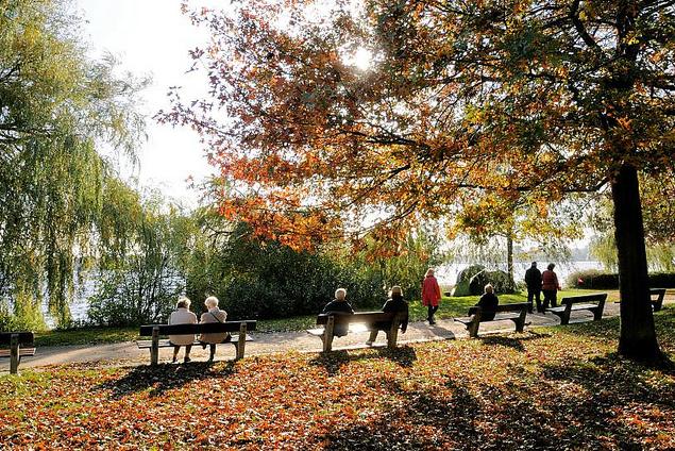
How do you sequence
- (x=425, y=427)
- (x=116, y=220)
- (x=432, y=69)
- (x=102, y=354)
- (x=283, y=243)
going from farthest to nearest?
(x=116, y=220)
(x=102, y=354)
(x=283, y=243)
(x=432, y=69)
(x=425, y=427)

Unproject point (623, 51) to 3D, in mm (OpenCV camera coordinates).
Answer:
(4232, -2572, 7828)

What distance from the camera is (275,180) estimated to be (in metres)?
8.13

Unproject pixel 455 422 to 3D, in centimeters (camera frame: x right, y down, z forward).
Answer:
(137, 229, 614)

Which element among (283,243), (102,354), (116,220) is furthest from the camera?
(116,220)

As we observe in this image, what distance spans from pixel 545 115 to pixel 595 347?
552 centimetres

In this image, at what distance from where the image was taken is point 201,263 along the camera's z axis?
1855cm

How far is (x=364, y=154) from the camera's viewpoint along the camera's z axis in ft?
27.8

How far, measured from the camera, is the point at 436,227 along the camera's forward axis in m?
11.3

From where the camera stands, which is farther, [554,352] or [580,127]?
[554,352]

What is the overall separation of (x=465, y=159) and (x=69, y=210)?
10.7 metres

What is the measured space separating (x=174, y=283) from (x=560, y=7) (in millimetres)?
14596

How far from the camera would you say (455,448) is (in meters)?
5.37

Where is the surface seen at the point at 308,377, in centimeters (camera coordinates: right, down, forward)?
(-45, 235, 820)

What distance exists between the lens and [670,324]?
12.9m

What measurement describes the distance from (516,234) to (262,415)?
6.75m

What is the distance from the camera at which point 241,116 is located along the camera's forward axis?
764 centimetres

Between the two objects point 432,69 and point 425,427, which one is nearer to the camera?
point 425,427

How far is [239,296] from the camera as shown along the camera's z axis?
60.3 feet

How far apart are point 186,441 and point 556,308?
11.4 metres

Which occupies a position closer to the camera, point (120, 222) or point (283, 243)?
point (283, 243)

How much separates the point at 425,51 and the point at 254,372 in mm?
5515

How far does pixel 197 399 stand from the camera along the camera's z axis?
22.7 ft
